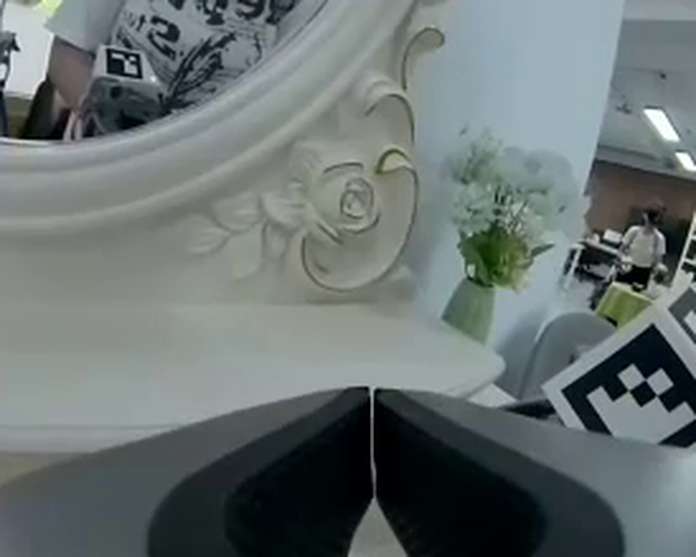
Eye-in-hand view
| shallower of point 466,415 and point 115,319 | point 466,415 |
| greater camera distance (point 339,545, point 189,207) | point 189,207 |
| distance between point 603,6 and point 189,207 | 32.1 in |
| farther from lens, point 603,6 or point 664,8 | point 664,8 |
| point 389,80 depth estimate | 11.1 in |
